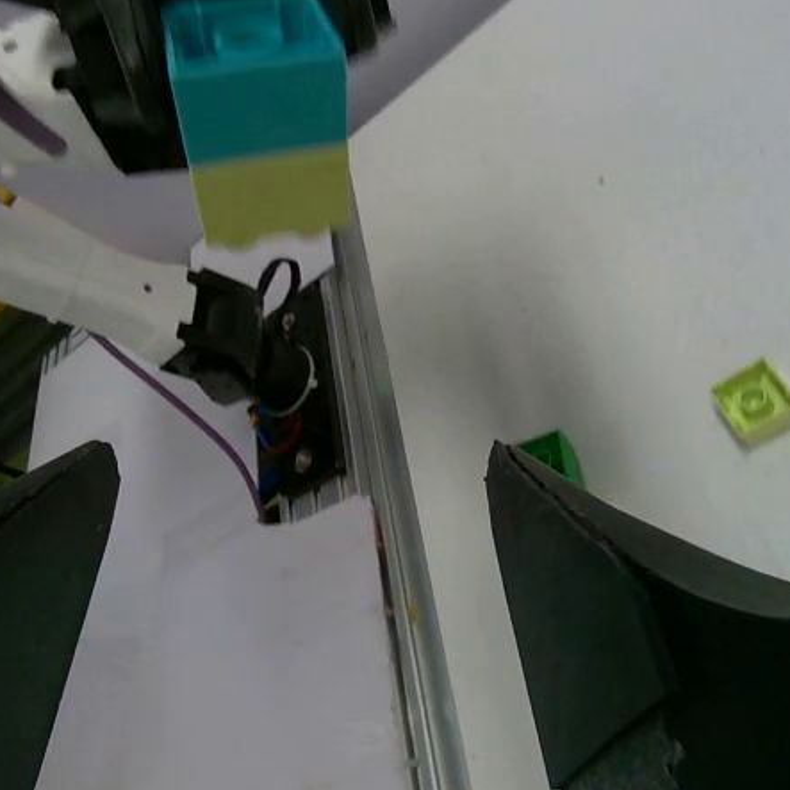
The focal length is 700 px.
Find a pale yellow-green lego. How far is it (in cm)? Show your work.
Location: (293, 193)
Edge pixels: (198, 210), (348, 186)
Span in pixels = √((348 - 198)² + (210 - 186)²) = 152 px
Physical span ≈ 3.0 cm
Distance = focal length × physical span / span in pixels = 700 × 3.0 / 152 = 13.8 cm
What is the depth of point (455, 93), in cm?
64.6
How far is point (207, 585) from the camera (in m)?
0.636
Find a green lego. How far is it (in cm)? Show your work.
Location: (757, 403)
Edge pixels: (740, 373), (777, 436)
Span in pixels = √((777 - 740)² + (436 - 373)²) = 73 px
Physical span ≈ 3.6 cm
Distance = focal length × physical span / span in pixels = 700 × 3.6 / 73 = 34.5 cm
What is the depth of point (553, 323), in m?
0.480
